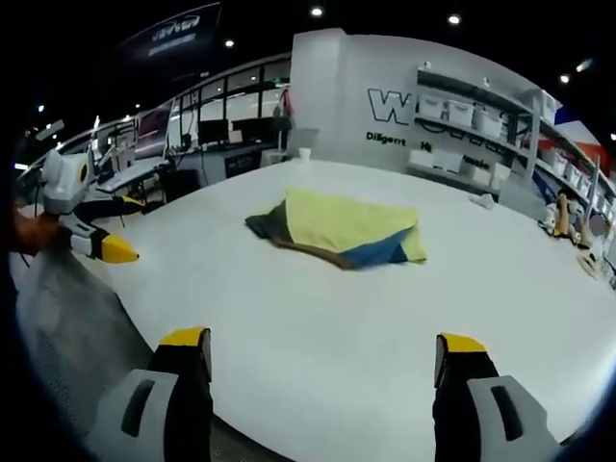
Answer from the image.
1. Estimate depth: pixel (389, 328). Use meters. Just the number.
0.210
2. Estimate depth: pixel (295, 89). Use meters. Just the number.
2.234
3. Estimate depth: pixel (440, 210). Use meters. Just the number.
0.569
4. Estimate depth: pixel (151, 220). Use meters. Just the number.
0.419
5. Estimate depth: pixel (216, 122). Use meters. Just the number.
2.323
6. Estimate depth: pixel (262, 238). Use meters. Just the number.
0.369
